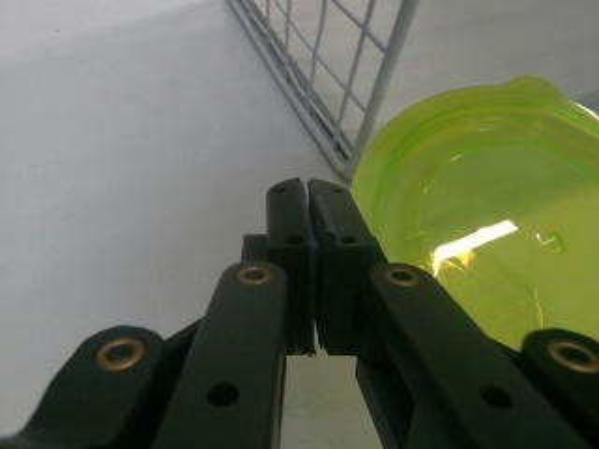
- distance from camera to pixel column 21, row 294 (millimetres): 138
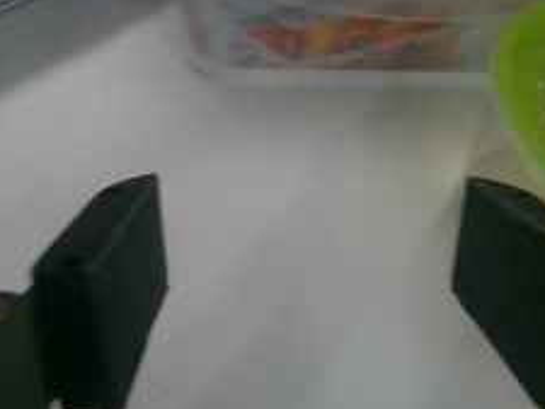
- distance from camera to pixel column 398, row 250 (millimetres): 194
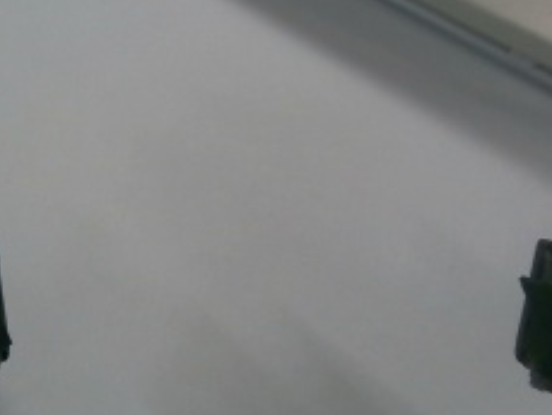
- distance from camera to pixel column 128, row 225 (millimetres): 154
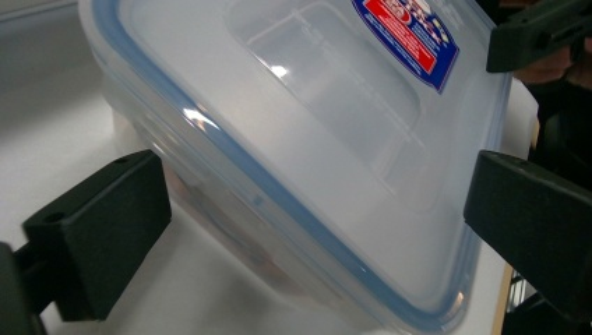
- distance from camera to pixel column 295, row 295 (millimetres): 132
